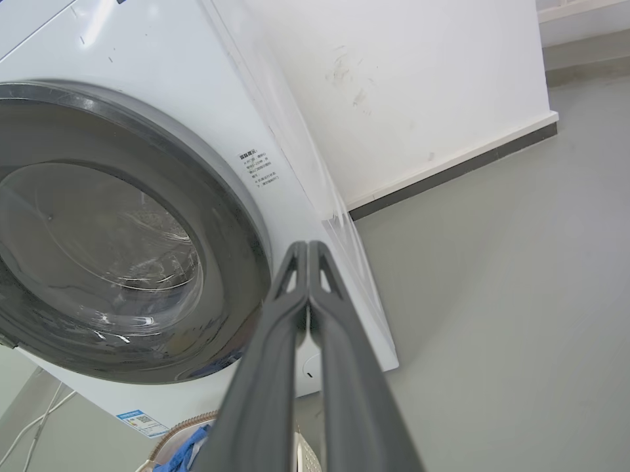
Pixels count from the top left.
Between the surface at (431, 322) and the surface at (595, 419), the object deeper in the scene is the surface at (431, 322).
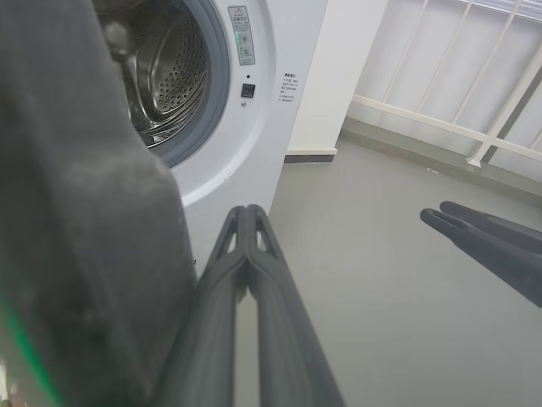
Between the surface at (331, 35) and the surface at (203, 178), the object deeper in the scene is the surface at (331, 35).
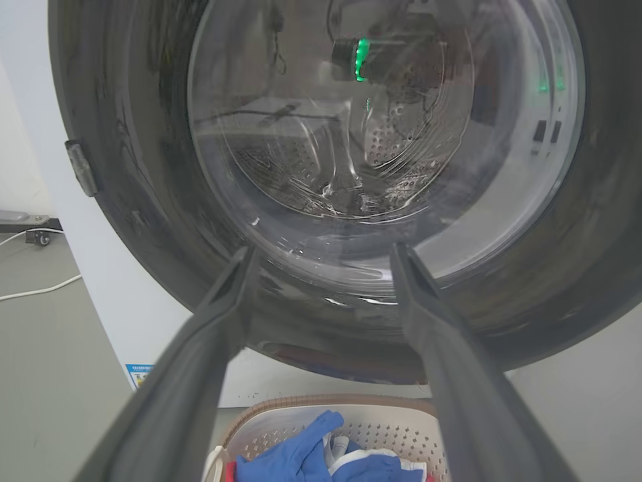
Between the surface at (304, 446) and the surface at (106, 213), the object deeper in the scene is the surface at (304, 446).
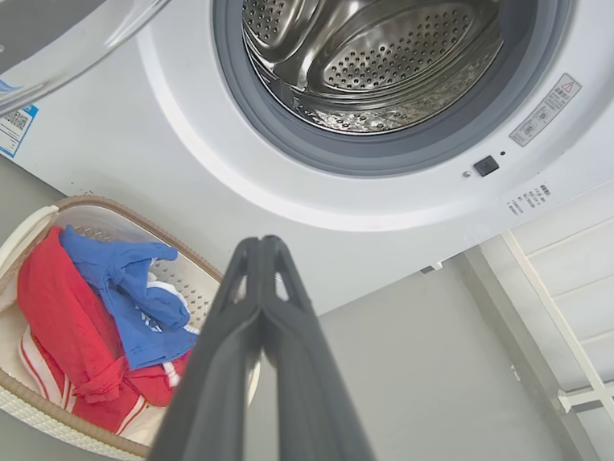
Between the surface at (164, 244) and the surface at (418, 425), the object deeper in the scene is the surface at (418, 425).
